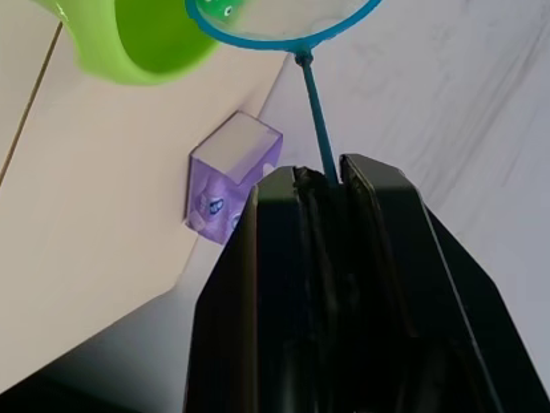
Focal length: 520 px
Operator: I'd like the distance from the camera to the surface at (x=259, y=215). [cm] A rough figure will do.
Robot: 7
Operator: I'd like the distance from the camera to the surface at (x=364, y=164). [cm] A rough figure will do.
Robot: 9
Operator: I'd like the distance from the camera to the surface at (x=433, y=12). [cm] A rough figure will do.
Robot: 62
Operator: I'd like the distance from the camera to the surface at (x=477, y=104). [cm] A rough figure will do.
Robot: 62
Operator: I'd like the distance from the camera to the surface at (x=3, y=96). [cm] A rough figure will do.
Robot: 27
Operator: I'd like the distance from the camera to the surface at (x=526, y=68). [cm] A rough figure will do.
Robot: 60
